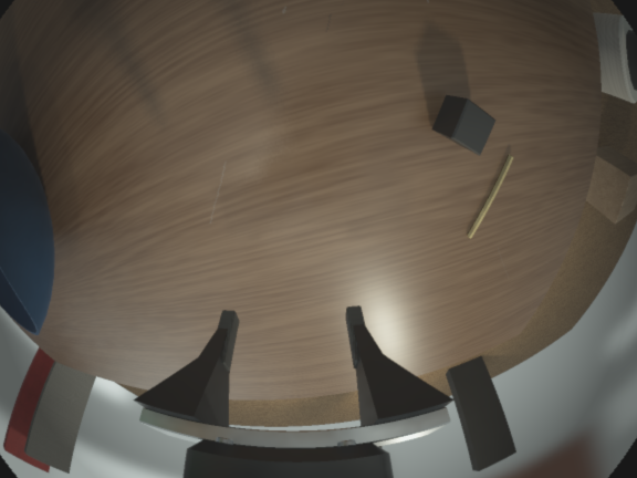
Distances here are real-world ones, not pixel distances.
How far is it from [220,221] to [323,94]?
0.09 meters

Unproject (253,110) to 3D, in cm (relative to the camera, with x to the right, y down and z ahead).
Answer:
(-2.8, -5.7, 9.2)

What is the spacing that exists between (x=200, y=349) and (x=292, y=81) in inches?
9.80

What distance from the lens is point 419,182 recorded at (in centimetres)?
11.7

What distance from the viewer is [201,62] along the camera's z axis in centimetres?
7.5

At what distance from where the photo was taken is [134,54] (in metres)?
0.06

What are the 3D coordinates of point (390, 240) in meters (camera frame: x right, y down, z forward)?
(0.044, 0.001, 0.138)

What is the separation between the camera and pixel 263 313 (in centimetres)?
17.3

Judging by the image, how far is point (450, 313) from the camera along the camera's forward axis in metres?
0.19

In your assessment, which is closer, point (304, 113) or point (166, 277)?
point (304, 113)

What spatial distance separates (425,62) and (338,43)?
0.04 meters

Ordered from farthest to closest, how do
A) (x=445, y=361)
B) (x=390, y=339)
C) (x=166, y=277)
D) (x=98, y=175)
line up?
(x=445, y=361)
(x=390, y=339)
(x=166, y=277)
(x=98, y=175)

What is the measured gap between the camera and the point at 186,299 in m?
0.16

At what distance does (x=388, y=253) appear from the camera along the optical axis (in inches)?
5.69

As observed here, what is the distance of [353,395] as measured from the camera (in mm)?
2218

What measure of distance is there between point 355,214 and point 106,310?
0.27 metres

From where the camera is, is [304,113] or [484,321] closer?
[304,113]
